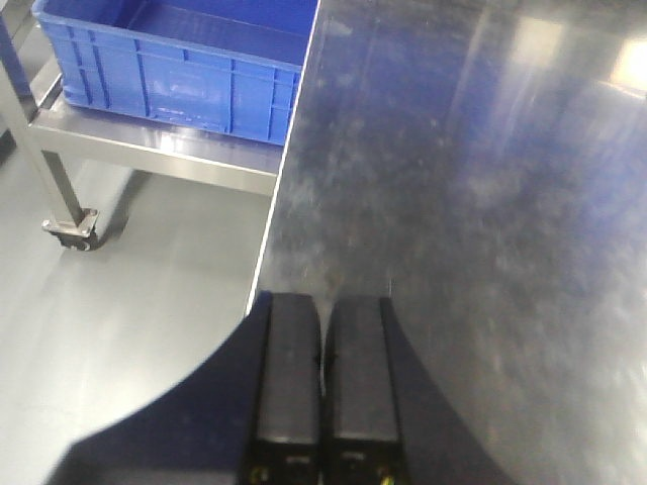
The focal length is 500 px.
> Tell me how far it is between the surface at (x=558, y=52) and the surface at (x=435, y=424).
Best guess: 41.3 cm.
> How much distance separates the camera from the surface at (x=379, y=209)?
About 29.2 cm.
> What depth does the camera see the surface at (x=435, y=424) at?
Depth: 7.7 cm.
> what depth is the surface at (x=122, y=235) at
It's about 121.6 cm away.
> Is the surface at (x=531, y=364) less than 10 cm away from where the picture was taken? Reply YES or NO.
NO
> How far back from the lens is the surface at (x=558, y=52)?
It's roughly 40.9 cm from the lens.
